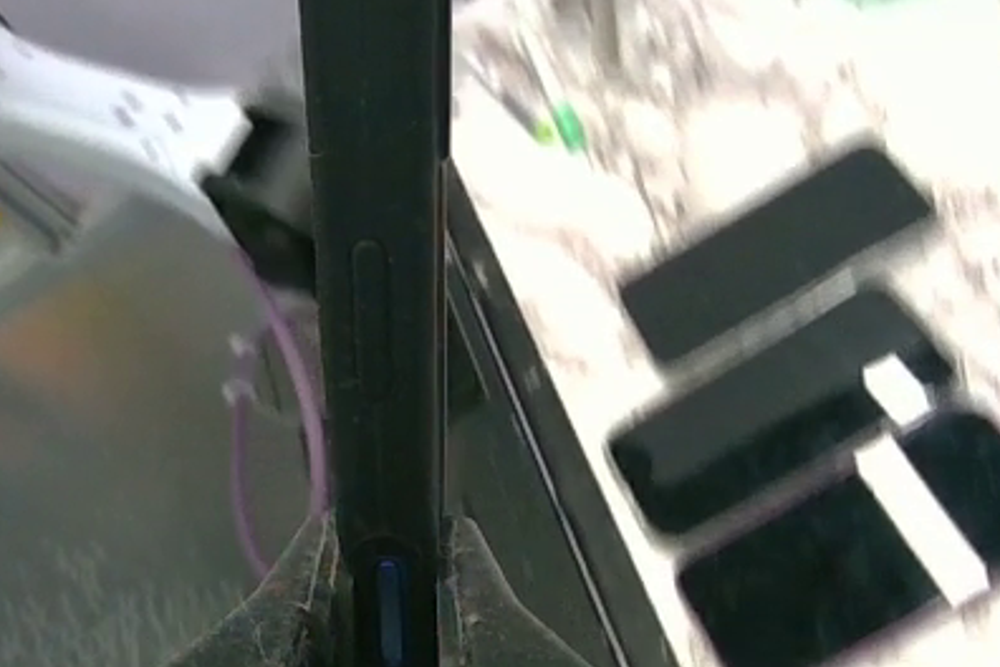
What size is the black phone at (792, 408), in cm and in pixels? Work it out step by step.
True size ≈ 14.4 cm
Opposite edges: (637, 500), (925, 331)
Apparent size = sqrt((925 - 637)^2 + (500 - 331)^2) = 334 px
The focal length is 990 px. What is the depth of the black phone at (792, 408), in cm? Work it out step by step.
Distance from the camera = focal length * true size / apparent size = 990 * 14.4 / 334 = 42.7 cm
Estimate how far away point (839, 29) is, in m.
0.537
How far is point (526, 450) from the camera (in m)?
0.509
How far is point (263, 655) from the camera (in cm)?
8.9
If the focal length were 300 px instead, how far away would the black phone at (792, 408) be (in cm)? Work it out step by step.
Distance from the camera = focal length * true size / apparent size = 300 * 14.4 / 334 = 12.9 cm
